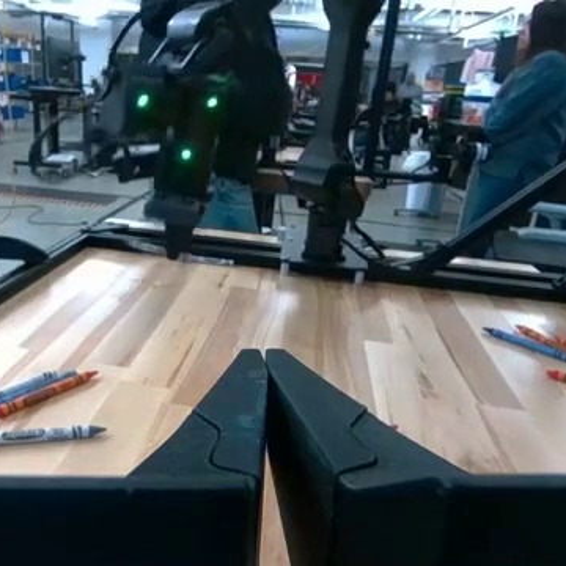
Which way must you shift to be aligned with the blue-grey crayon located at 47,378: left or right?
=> I'd say left.
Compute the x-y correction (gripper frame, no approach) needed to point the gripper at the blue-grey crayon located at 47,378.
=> The gripper should go 160 millimeters to the left and 167 millimeters down.
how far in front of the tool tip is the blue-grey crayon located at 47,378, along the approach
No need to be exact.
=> 288 millimeters.
